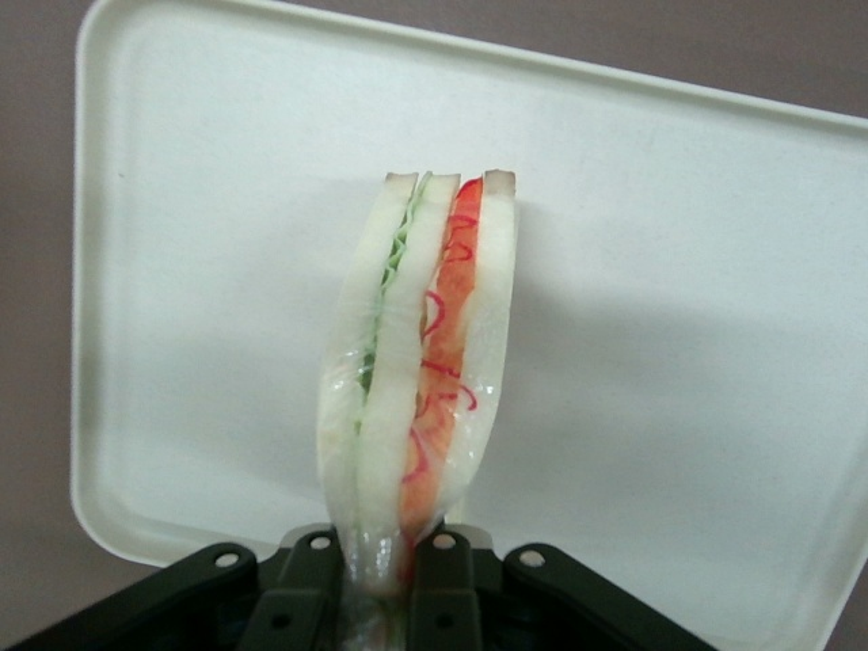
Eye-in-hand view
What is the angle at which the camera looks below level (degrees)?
76 deg

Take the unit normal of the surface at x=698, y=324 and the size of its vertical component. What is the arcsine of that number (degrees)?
90 deg

